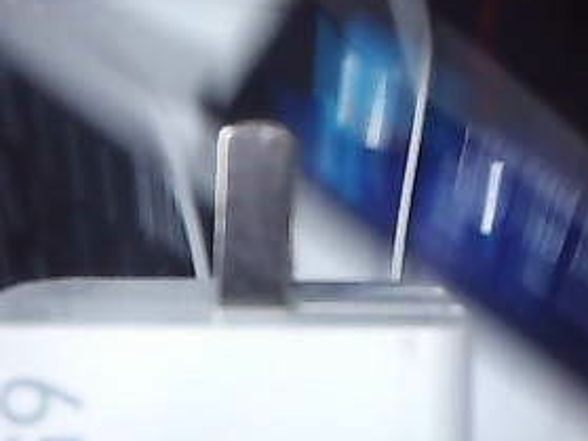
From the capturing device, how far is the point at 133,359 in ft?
0.283

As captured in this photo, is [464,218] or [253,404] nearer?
[253,404]

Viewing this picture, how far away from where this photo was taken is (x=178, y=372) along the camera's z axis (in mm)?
87

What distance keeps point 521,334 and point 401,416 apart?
0.831 feet

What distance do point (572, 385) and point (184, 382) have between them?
0.866 feet

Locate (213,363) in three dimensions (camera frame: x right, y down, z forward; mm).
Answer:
(-7, 13, 87)

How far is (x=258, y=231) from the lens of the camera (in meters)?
0.090

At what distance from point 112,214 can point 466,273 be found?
0.129 metres

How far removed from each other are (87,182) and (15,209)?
0.027 metres

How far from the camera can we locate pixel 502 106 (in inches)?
14.30

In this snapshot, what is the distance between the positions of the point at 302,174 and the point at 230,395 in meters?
0.274

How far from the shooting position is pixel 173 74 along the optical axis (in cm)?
37.9

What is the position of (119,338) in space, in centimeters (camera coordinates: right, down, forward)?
(-1.6, 1.1, 8.6)

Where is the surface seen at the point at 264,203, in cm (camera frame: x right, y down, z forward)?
(-0.3, -0.2, 9.0)

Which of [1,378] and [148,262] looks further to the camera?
[148,262]

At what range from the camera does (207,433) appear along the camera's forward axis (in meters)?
0.087

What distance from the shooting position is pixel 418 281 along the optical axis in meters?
0.341

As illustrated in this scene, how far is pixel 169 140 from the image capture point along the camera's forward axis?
1.200ft

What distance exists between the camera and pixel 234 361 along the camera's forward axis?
8.7cm

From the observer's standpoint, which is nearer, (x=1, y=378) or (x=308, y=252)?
(x=1, y=378)
